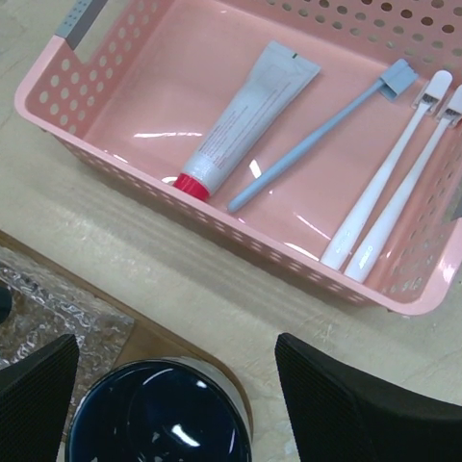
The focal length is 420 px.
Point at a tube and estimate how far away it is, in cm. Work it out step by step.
Pixel: (282, 72)
Endpoints: (226, 108), (260, 137)
Span in pixels = sqrt((260 - 226)^2 + (137 - 108)^2) = 45 px
Actual span: about 3.5 cm
Distance from the camera = focal length * actual span / span in pixels = 420 * 3.5 / 45 = 32.7 cm
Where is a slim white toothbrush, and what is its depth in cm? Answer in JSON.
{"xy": [358, 269], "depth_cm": 30.1}
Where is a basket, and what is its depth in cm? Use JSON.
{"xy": [129, 105], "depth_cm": 36.8}
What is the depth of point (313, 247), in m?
0.316
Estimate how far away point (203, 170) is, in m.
0.314
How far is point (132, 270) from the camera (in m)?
0.334
